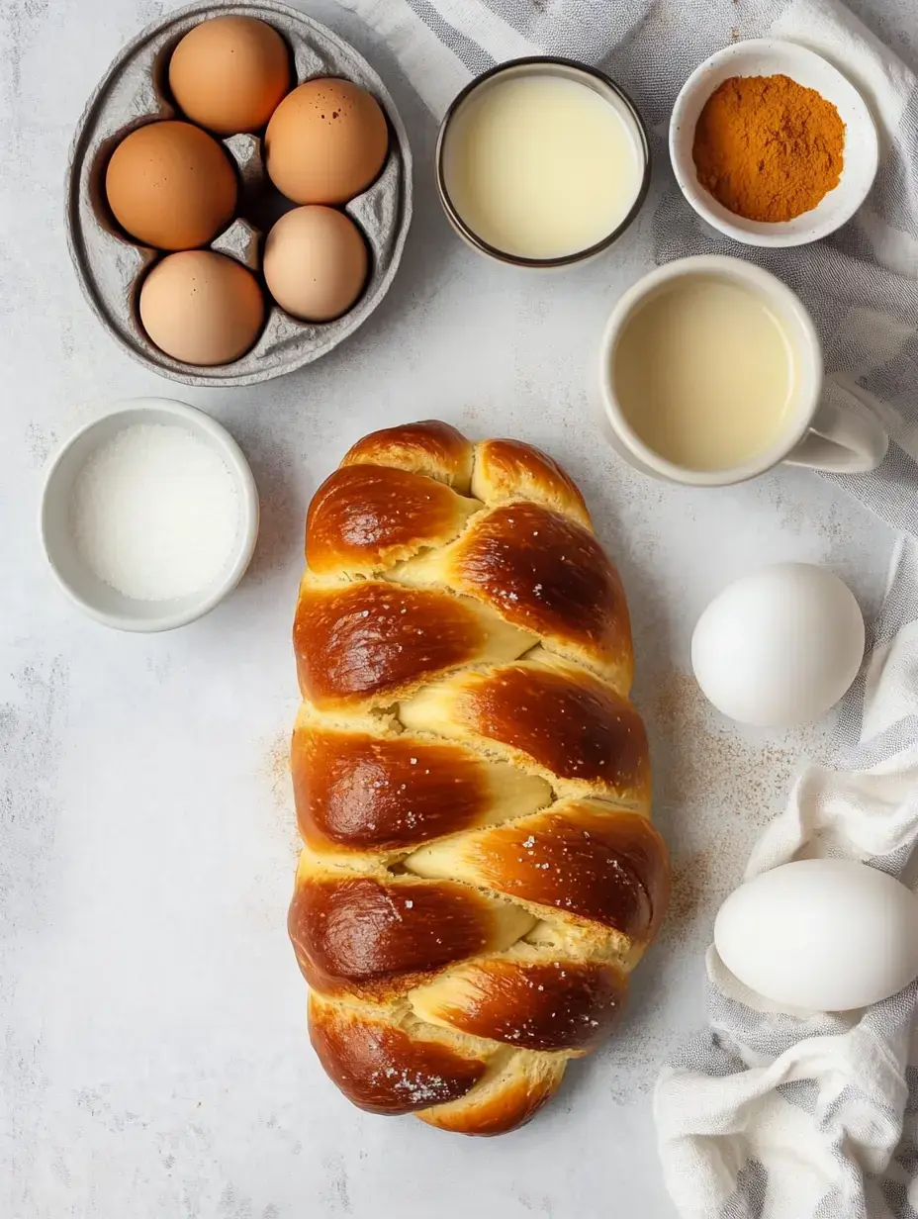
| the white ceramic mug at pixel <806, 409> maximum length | 3.9in |
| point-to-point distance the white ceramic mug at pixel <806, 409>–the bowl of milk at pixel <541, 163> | 4.9in |
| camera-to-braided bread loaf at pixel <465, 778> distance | 22.2in |
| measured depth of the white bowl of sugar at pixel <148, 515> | 24.6in |
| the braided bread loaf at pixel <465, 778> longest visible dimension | 9.0in |
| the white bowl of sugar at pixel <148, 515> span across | 3.0in |
